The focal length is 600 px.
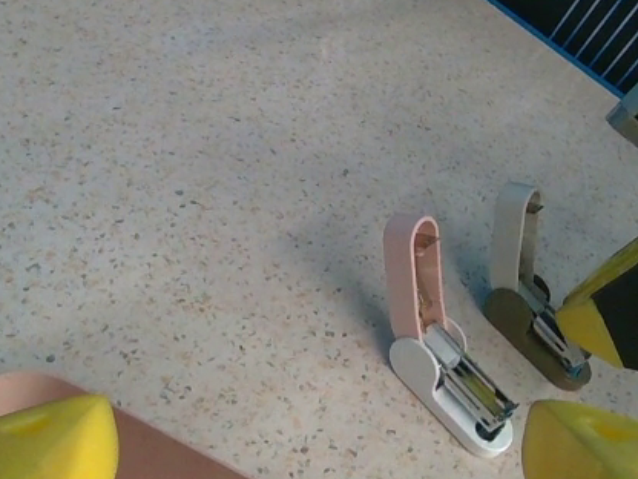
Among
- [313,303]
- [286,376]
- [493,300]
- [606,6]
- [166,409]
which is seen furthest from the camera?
[606,6]

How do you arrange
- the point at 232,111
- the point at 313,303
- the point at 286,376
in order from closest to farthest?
the point at 286,376, the point at 313,303, the point at 232,111

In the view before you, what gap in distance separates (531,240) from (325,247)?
0.352 feet

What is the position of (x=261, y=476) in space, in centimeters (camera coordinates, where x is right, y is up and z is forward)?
(-2.2, -9.0, 23.0)

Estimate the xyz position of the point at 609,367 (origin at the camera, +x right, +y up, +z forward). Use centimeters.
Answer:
(16.3, -7.2, 34.0)

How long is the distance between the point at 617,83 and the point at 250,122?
0.483 meters

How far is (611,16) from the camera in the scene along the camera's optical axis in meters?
0.635

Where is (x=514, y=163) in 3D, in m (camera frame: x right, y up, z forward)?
(0.148, 0.058, 0.451)

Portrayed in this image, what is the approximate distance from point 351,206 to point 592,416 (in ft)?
0.892

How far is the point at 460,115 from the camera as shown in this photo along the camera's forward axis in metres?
0.470

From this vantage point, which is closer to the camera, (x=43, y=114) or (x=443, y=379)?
(x=443, y=379)

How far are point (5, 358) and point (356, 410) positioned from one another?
0.470 feet

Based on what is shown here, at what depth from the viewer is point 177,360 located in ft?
0.813

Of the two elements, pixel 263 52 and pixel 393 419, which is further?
pixel 263 52

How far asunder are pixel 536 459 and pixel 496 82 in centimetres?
49.3

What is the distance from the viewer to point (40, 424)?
0.080 metres

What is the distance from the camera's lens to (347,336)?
0.943 feet

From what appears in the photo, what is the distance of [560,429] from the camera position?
0.270ft

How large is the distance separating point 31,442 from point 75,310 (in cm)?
18.3

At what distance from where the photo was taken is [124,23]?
0.388 m

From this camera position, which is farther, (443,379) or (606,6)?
(606,6)

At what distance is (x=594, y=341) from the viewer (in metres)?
0.279

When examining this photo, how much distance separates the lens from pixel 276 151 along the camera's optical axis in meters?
0.359
